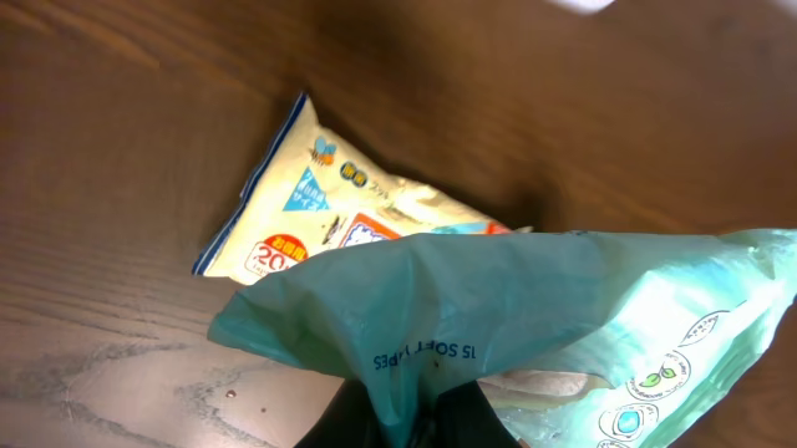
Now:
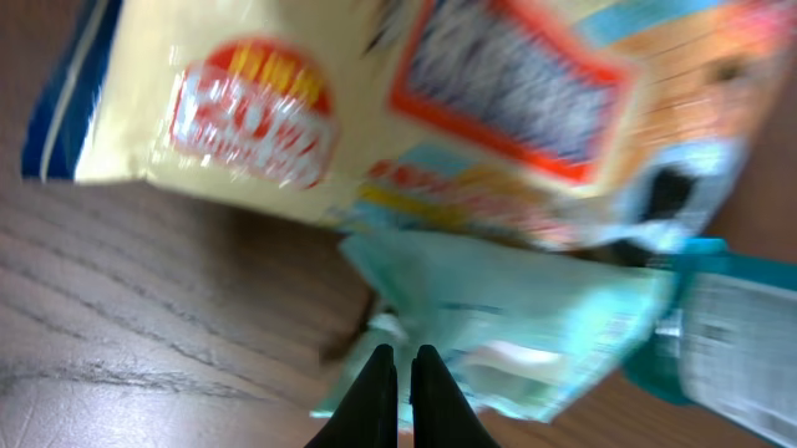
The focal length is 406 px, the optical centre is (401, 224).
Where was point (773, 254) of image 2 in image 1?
[605, 213]
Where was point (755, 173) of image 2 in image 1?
[571, 174]
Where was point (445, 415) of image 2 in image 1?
on the gripper
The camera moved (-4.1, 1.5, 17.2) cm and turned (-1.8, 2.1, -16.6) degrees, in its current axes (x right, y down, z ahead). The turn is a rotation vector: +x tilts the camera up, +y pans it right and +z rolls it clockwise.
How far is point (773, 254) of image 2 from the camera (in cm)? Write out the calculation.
Match in image 1: (605, 213)
Lens distortion: small
Corrected for the turn = (605, 213) rotated by (1.8, -2.1, 16.6) degrees = (583, 256)
Parallax in x = 583 - 773 = -190 px
Pixels from centre = 583 - 401 = 182 px
Depth = (focal length * move right - pixels from centre * move ahead) / parallax = (406 * (-4.1) - 182 * 17.2) / (-190) = (-1664.6 - 3130.4) / (-190) = -4795 / (-190) = 25.2 cm
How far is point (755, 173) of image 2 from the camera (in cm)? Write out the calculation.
Match in image 1: (571, 174)
Lens distortion: small
Corrected for the turn = (571, 174) rotated by (1.8, -2.1, 16.6) degrees = (563, 210)
Parallax in x = 563 - 755 = -192 px
Pixels from centre = 563 - 401 = 162 px
Depth = (focal length * move right - pixels from centre * move ahead) / parallax = (406 * (-4.1) - 162 * 17.2) / (-192) = (-1664.6 - 2786.4) / (-192) = -4451 / (-192) = 23.2 cm
